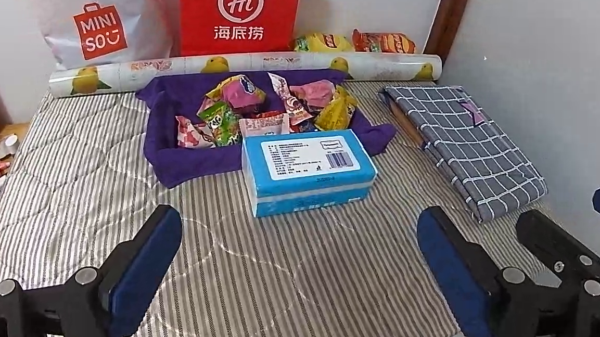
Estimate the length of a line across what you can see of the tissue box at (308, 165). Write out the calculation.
True size ≈ 9.7 cm
Opposite edges: (303, 133), (315, 208)
Apparent size = √((315 - 303)² + (208 - 133)²) = 76 px
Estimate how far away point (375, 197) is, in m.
0.434
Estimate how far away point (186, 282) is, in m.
0.290
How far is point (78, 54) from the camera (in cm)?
47.4
